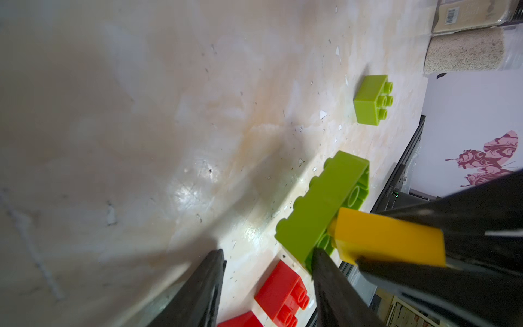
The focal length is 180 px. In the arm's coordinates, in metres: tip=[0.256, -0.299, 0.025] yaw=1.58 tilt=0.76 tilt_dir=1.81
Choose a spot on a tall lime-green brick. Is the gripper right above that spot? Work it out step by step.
Tall lime-green brick: pixel (338, 188)
Where the gripper would land: (242, 239)
Gap right in the picture ≈ 0.039 m
Gap up in the picture ≈ 0.031 m
Picture right, in the arm's axes = (cos(yaw), sin(yaw)) = (cos(1.58), sin(1.58)) = (-0.009, 1.000)
Picture up, in the arm's axes = (-sin(yaw), cos(yaw)) = (-1.000, -0.009)
Move = gap right × picture right + gap up × picture up = 0.039 × (-0.009, 1.000) + 0.031 × (-1.000, -0.009) = (-0.031, 0.039) m
Goal = tip + move = (0.256, -0.299) + (-0.031, 0.039) = (0.225, -0.260) m
Length of the move = √((-0.031)² + 0.039²) = 0.050 m
Lined up (within 0.02 m)? 0.050 ≥ 0.02, so no
